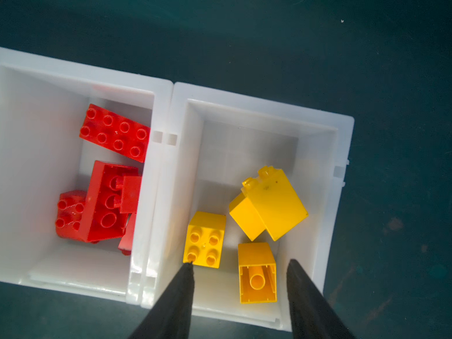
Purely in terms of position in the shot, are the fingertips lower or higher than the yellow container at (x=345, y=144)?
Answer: lower
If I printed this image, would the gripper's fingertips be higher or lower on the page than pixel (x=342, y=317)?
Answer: higher
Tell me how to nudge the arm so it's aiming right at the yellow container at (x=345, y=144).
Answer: 0.075 metres right and 0.039 metres up
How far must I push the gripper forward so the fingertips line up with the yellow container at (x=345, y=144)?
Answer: 0.060 metres
